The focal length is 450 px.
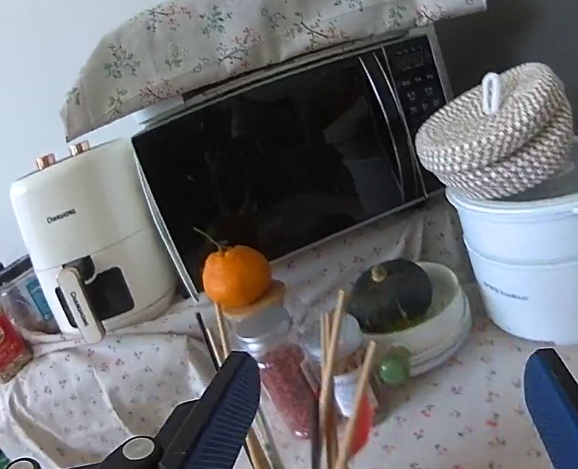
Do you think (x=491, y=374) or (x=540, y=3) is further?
(x=540, y=3)

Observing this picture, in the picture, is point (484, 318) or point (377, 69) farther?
point (377, 69)

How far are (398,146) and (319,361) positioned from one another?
1.148 feet

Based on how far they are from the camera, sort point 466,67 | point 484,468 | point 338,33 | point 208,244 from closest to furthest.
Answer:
point 484,468
point 338,33
point 208,244
point 466,67

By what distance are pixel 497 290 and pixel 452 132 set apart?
181 mm

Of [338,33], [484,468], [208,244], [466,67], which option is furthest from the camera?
[466,67]

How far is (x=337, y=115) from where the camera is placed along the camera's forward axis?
2.008ft

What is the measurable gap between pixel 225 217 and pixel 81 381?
1.189 ft

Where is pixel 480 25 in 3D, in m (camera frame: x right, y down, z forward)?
(0.334, -0.391, 0.713)

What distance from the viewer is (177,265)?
2.112 feet

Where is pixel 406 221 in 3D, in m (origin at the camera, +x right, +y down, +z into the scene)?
(0.189, -0.021, 0.710)

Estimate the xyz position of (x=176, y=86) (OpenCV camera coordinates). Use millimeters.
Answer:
(-147, -181, 533)

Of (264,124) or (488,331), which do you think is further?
(264,124)

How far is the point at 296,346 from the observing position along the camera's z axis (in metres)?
0.442

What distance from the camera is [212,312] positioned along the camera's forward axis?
68.1 centimetres

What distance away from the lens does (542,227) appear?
14.52 inches

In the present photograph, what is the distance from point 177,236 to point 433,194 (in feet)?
1.256

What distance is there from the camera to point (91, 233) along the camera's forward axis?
651 millimetres

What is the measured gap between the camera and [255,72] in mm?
584

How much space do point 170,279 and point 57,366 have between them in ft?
0.833

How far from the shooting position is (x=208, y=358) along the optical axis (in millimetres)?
673

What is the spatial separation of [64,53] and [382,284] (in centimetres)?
80.1

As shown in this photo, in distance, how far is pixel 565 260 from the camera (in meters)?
0.373
